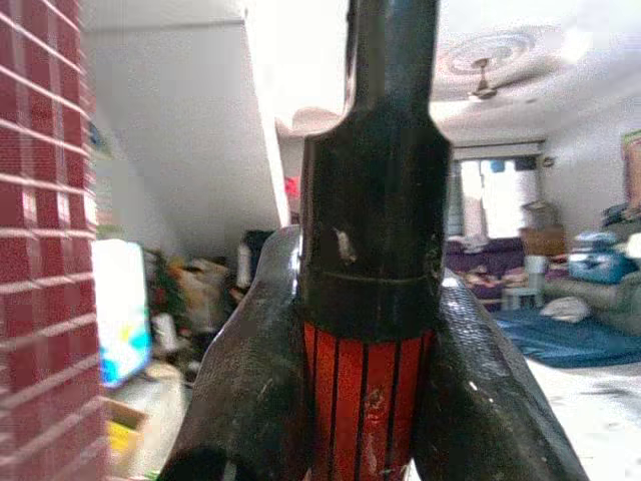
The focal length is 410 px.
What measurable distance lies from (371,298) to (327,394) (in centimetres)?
1.7

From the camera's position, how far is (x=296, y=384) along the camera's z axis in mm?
58

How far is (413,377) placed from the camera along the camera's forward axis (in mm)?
61

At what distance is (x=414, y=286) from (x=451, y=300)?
0.042 feet

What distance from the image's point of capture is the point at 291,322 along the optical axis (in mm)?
63

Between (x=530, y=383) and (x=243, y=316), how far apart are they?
43mm

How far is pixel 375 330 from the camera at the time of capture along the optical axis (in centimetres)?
5.8

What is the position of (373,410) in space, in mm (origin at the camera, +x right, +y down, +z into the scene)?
(7, 26, 61)

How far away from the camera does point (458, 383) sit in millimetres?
57

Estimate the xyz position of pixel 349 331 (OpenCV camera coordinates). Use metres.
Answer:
(0.004, 0.013, 0.059)

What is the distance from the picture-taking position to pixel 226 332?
64 mm

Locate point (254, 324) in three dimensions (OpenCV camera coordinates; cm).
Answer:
(-1.1, 1.3, 6.2)

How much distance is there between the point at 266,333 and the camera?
0.060 metres

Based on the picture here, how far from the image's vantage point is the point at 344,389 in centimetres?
6.1

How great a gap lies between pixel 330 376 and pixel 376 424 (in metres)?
0.010

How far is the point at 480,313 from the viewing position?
6.8 cm
